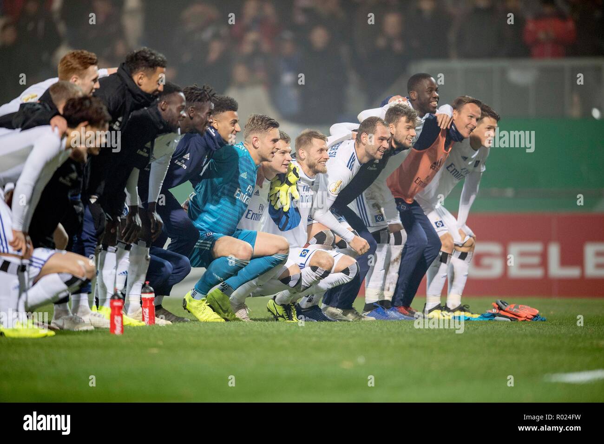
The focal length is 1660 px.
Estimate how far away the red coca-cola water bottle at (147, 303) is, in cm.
1395.3
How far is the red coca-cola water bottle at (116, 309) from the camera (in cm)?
1177.3
